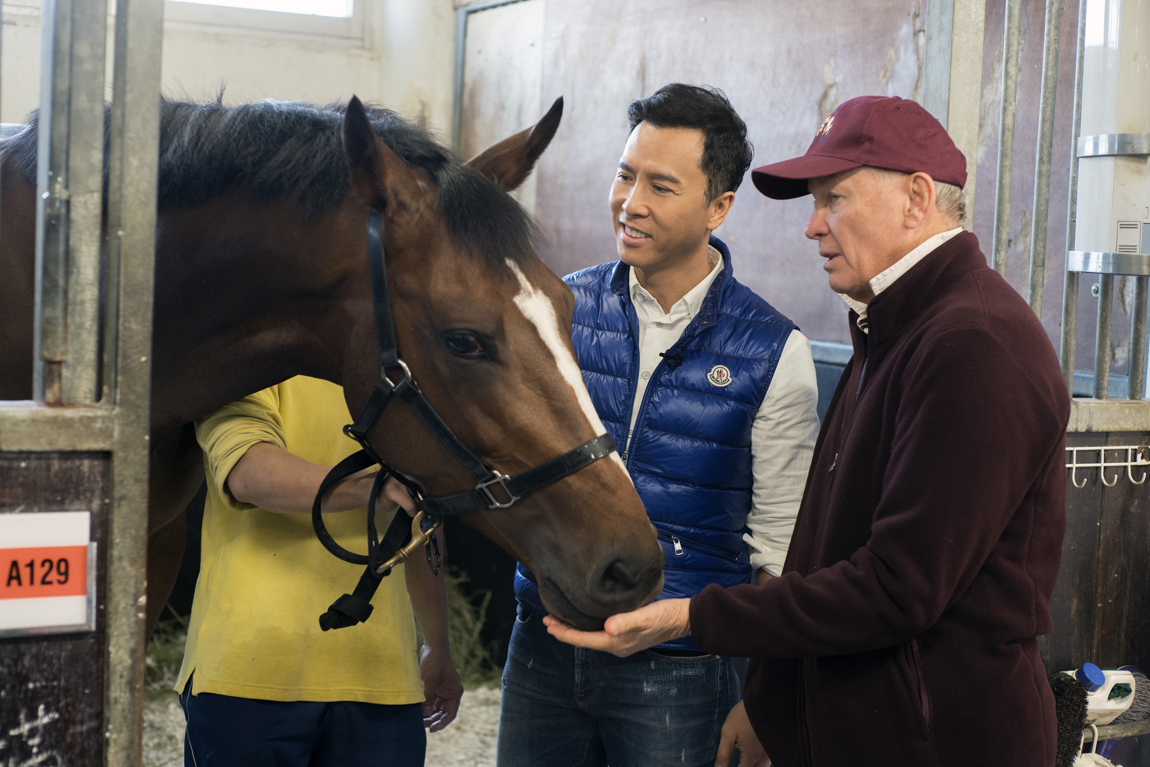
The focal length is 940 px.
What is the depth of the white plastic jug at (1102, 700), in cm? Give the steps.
Endpoints: (1106, 669), (1106, 724)
Real span ≈ 10.2 cm
Span in the image = 724 - 669 = 55 px
Depth = focal length × real span / span in the image = 940 × 10.2 / 55 = 174.3 cm
